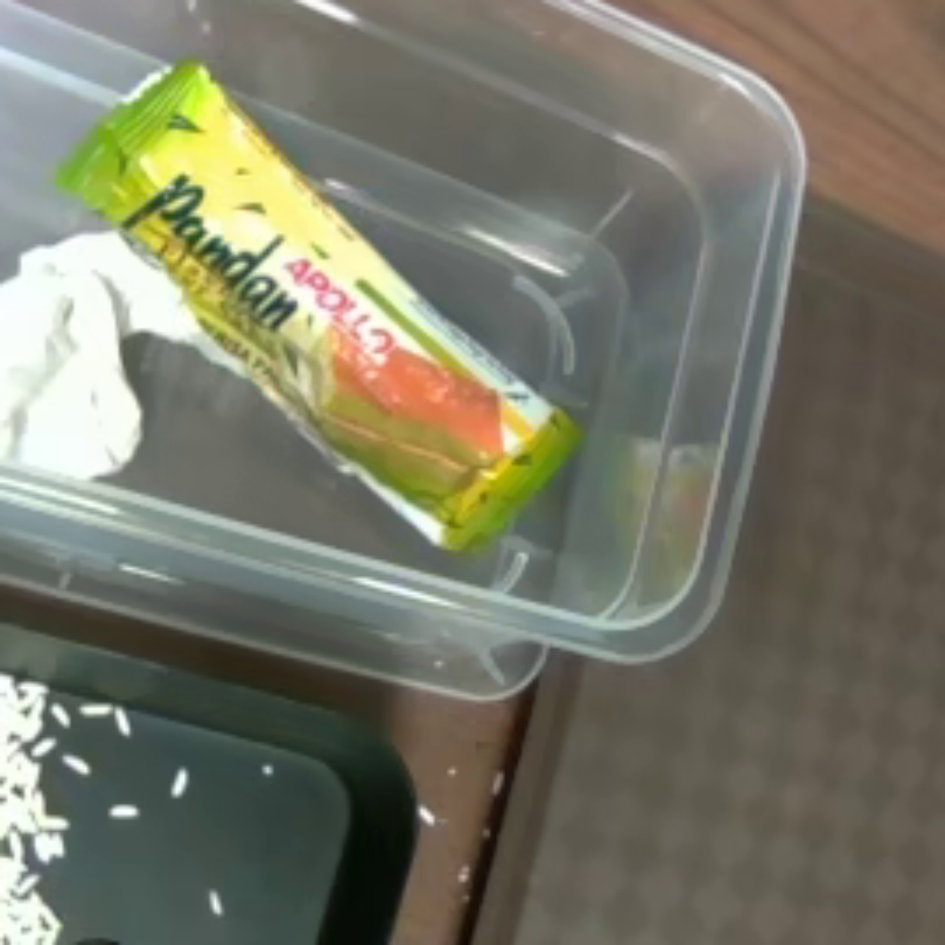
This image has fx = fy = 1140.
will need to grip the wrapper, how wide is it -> 4.5 cm
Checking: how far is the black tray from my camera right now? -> 28.2 cm
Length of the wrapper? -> 13.5 cm
